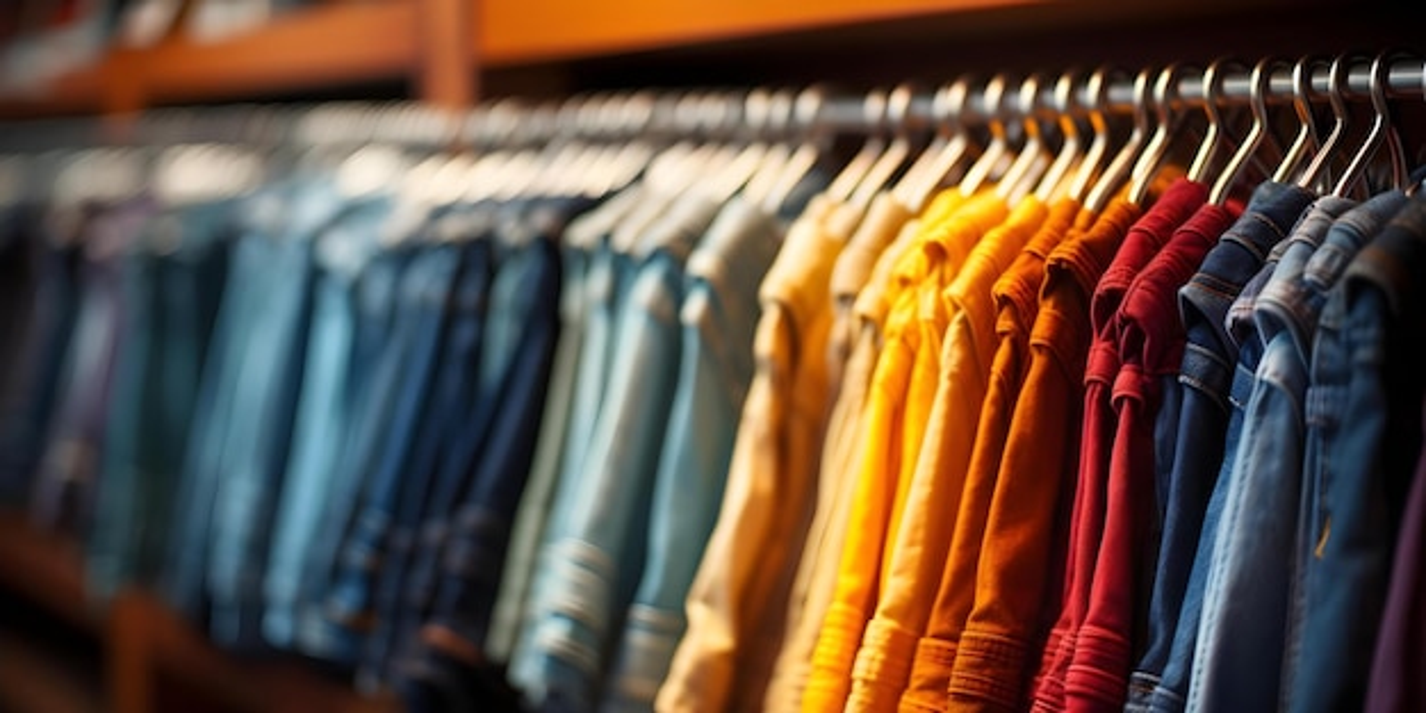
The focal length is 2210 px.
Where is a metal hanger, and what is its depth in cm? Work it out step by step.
Position in the image: (1377, 135)
Edge pixels: (1345, 194), (1388, 53)
Size in the image = √((1388 − 1345)² + (194 − 53)²) = 147 px
Actual size ≈ 13.0 cm
Distance = focal length × actual size ÷ size in the image = 2210 × 13.0 ÷ 147 = 195.4 cm
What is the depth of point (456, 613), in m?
2.467
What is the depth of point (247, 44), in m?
3.419
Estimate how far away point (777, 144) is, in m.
2.500
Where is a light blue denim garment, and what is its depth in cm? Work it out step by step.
Position in the image: (584, 402)
Edge pixels: (515, 684), (638, 187)
Size in the image = √((638 − 515)² + (684 − 187)²) = 512 px
Actual size ≈ 56.3 cm
Distance = focal length × actual size ÷ size in the image = 2210 × 56.3 ÷ 512 = 243.0 cm
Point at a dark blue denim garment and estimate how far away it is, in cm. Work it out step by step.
Position in the image: (156, 388)
Edge pixels: (110, 593), (192, 206)
Size in the image = √((192 − 110)² + (593 − 206)²) = 396 px
Actual size ≈ 58.3 cm
Distance = focal length × actual size ÷ size in the image = 2210 × 58.3 ÷ 396 = 325.4 cm
